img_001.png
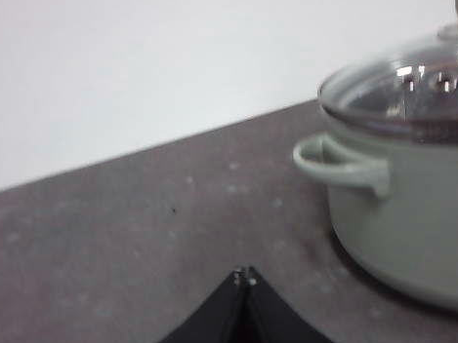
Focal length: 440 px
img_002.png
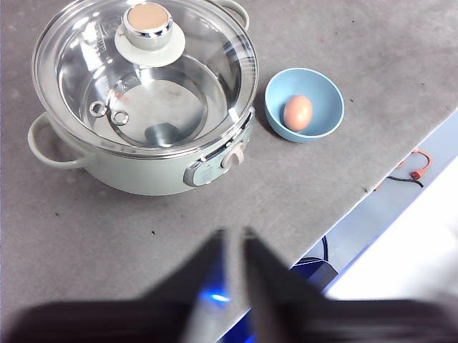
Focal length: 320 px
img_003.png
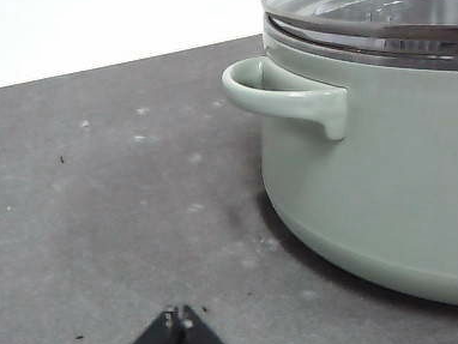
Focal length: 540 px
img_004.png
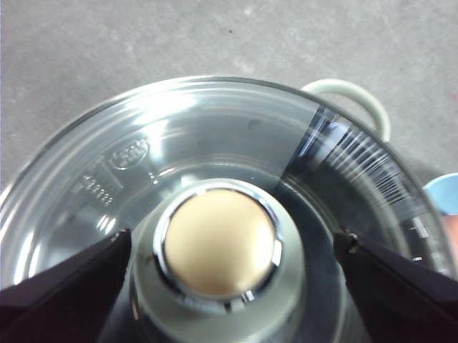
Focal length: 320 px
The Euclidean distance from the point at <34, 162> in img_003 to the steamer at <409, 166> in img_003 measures 37.1 cm.
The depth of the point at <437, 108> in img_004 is 37.4 cm.
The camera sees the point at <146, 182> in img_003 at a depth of 44.8 cm.
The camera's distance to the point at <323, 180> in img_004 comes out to 23.0 cm.
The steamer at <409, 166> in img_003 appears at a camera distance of 24.5 cm.
